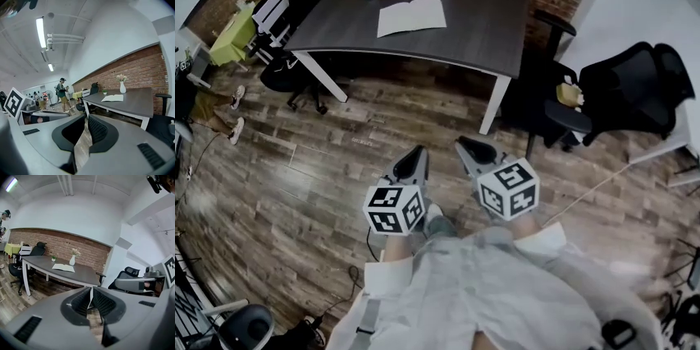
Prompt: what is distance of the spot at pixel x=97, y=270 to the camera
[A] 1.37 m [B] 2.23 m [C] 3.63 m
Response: [A]

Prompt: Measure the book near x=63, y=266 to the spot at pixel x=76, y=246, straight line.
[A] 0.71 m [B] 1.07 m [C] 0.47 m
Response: [A]

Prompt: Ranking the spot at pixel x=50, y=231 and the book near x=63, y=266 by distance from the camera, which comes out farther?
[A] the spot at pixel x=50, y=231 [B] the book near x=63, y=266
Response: [A]

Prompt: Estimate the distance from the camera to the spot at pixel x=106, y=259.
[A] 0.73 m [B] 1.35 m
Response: [B]

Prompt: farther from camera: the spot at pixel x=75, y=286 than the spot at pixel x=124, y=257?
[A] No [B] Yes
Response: [B]

